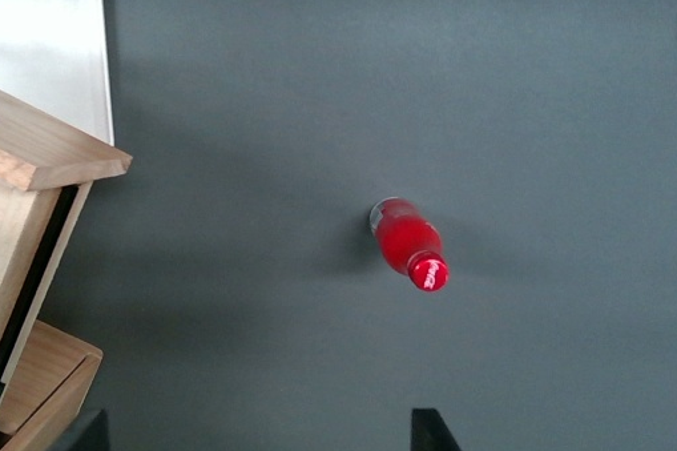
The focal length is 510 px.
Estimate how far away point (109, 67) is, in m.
0.533
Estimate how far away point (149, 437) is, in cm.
64.9
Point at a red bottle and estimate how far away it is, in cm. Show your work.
Pixel: (408, 241)
Edges: (388, 264), (431, 226)
Size in pixels = √((431 - 388)² + (264 - 226)²) = 57 px
Physical size ≈ 4.9 cm
Distance from the camera = focal length × physical size / size in pixels = 510 × 4.9 / 57 = 43.8 cm
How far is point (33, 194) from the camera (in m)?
0.291
